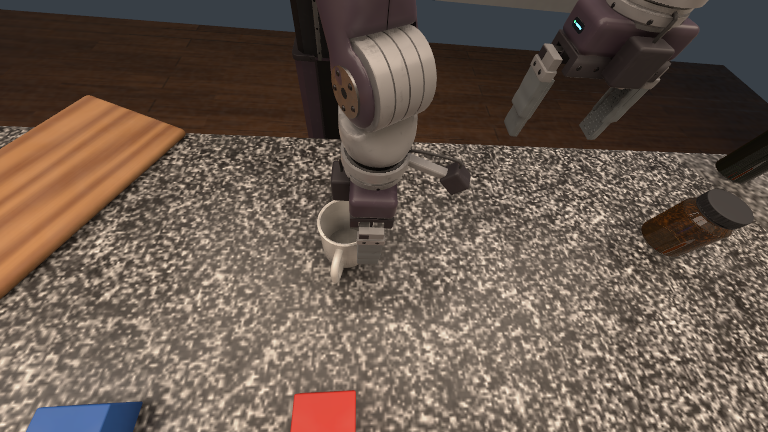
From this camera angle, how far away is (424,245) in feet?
1.615

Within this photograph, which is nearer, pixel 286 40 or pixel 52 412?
pixel 52 412

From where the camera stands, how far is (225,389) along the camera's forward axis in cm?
35.8

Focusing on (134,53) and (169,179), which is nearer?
(169,179)

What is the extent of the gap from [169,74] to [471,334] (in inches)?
103.51

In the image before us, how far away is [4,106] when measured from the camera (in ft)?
5.666

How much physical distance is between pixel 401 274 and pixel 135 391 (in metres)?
0.378

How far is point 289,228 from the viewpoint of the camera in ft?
1.590

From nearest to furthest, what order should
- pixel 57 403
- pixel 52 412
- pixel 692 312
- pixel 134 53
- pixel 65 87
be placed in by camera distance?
pixel 52 412
pixel 57 403
pixel 692 312
pixel 65 87
pixel 134 53

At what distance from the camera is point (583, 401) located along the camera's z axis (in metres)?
0.389

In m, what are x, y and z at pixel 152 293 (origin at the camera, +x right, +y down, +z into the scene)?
(-0.340, 0.114, 0.409)

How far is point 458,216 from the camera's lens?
53.1cm

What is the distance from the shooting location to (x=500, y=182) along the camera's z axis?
586 millimetres

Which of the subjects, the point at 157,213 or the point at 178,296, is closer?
the point at 178,296

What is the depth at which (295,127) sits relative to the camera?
187.0 cm

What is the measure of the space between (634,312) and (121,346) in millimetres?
773

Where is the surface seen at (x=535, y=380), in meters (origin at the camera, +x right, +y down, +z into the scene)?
(0.216, 0.235, 0.397)

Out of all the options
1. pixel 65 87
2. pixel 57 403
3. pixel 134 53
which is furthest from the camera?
pixel 134 53

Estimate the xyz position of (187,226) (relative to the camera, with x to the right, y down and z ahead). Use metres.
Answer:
(-0.331, 0.018, 0.469)

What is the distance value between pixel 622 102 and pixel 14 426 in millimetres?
782

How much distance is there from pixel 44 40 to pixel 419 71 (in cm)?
342.7

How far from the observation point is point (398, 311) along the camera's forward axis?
1.408 feet

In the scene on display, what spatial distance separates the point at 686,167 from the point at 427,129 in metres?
1.468
